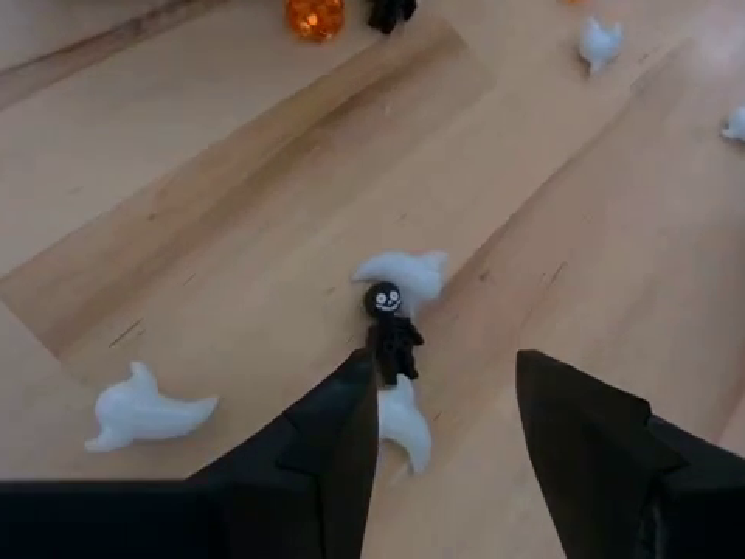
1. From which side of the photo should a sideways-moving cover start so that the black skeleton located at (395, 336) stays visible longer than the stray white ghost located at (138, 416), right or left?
Left.
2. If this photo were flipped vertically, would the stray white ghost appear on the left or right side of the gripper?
Left.
